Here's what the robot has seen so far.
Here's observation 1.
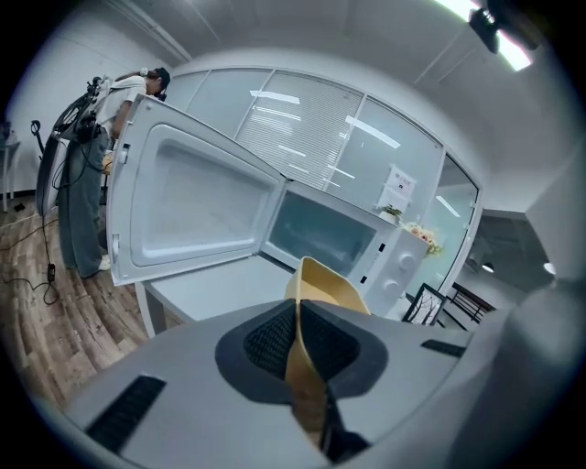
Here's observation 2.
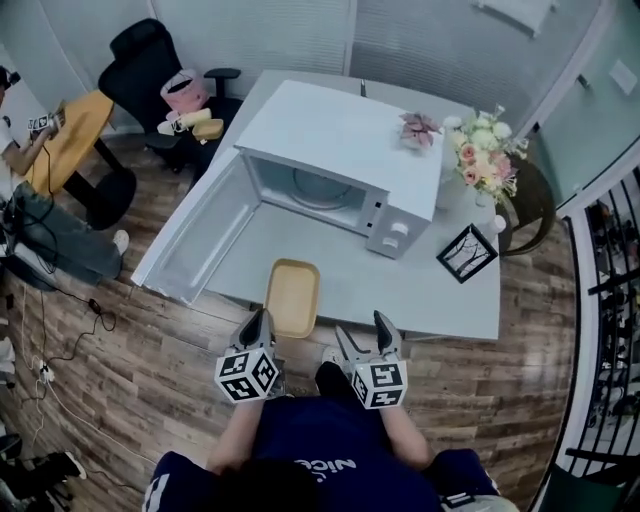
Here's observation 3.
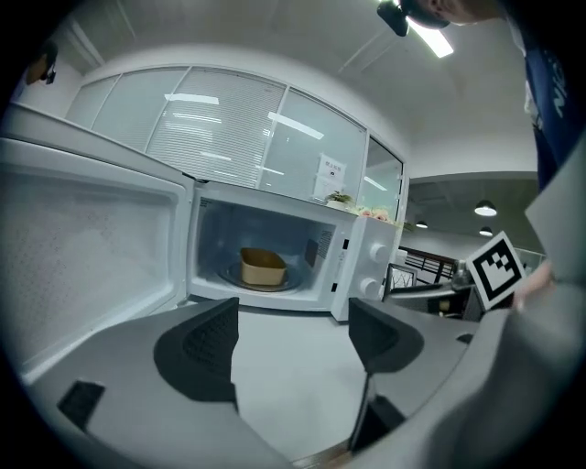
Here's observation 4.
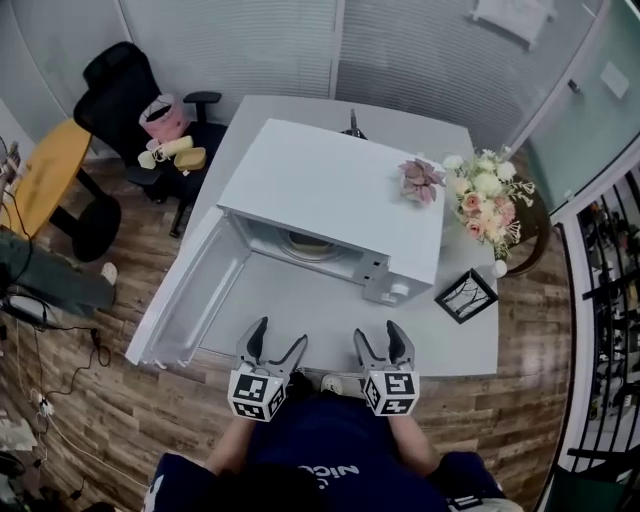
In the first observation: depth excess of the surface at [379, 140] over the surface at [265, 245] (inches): 26.6
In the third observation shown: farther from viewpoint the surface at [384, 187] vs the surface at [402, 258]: surface at [384, 187]
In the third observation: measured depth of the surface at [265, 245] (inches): 20.6
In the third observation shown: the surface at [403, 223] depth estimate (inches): 73.0
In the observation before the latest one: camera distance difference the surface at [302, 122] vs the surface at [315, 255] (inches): 31.1
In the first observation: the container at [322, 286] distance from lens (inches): 8.1
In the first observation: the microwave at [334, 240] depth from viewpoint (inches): 14.9
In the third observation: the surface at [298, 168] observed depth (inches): 47.8
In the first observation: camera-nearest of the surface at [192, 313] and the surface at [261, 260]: surface at [192, 313]
